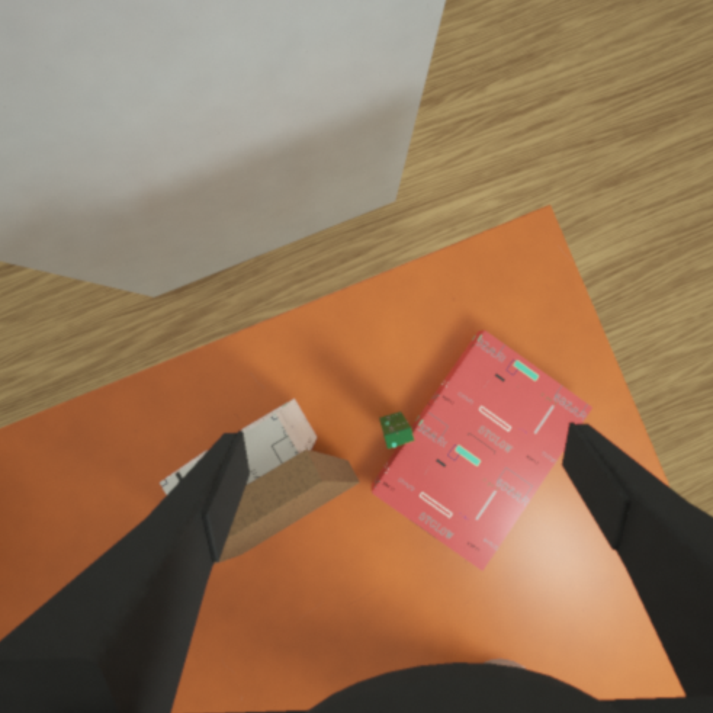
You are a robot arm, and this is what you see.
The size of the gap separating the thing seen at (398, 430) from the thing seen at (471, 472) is 10 millimeters.
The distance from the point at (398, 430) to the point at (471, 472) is 119 millimeters.
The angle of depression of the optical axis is 88°.
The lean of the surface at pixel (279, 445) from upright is 90°.
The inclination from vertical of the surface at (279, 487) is 70°.
